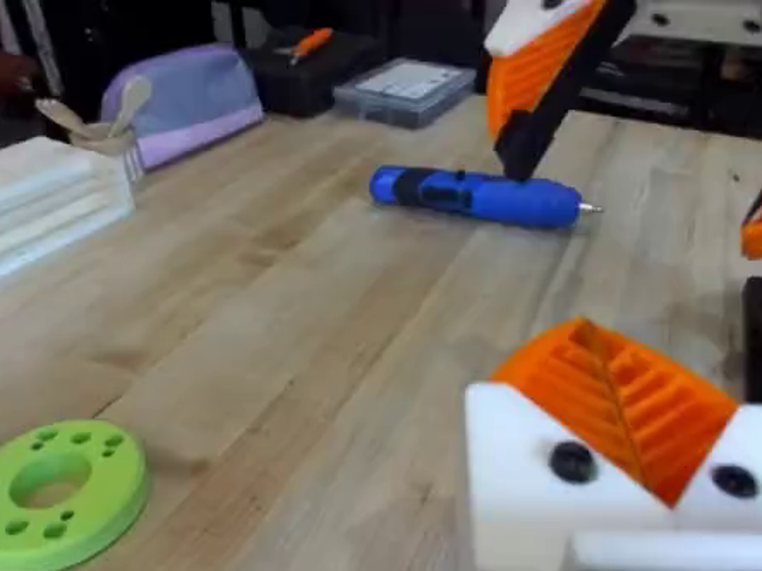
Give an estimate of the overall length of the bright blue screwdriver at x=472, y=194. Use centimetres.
23.1 centimeters

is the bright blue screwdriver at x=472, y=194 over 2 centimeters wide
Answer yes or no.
yes

